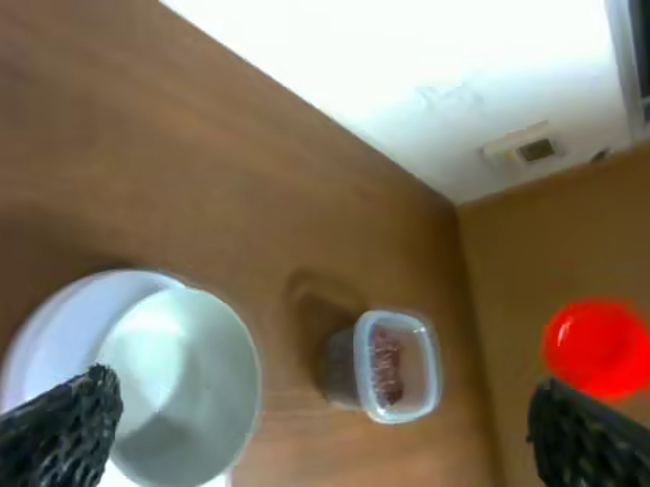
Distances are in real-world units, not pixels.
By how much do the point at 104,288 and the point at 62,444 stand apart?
0.24 meters

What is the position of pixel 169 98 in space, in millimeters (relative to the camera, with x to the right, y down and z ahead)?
(-151, -142, 432)

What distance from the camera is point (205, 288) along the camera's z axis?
1.326ft

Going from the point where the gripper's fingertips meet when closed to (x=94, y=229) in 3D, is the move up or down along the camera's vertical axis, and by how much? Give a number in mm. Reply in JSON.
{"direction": "up", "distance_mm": 45}

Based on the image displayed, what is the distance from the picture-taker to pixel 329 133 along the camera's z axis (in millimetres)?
661

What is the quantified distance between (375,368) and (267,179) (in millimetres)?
253

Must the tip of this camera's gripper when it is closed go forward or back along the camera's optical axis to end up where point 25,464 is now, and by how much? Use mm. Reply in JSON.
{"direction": "back", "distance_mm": 28}

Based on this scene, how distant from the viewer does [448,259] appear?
0.92m

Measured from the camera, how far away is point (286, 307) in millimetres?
484

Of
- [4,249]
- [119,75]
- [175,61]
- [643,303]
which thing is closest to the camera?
[4,249]

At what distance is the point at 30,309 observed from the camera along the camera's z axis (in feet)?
0.95

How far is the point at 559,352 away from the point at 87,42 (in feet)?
1.43

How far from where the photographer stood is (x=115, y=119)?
377mm

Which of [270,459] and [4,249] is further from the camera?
[270,459]

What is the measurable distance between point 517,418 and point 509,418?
16 millimetres

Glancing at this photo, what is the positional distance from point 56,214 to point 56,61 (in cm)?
12.8

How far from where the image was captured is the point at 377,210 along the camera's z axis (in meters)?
0.72

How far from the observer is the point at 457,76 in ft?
2.02

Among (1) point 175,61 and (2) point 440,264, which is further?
(2) point 440,264

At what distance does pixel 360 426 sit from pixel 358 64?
0.46 metres

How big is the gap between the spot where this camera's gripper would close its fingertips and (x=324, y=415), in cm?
42.2

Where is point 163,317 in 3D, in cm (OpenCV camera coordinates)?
(-11.1, 5.1, 30.5)

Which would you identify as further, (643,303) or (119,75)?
(643,303)

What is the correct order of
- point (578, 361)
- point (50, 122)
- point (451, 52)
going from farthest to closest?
point (451, 52), point (50, 122), point (578, 361)

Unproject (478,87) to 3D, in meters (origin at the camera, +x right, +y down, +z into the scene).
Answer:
(0.227, -0.231, 0.643)

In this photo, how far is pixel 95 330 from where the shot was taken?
27.7cm

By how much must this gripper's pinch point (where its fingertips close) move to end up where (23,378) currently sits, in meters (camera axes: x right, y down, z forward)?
(-0.170, 0.042, 0.153)
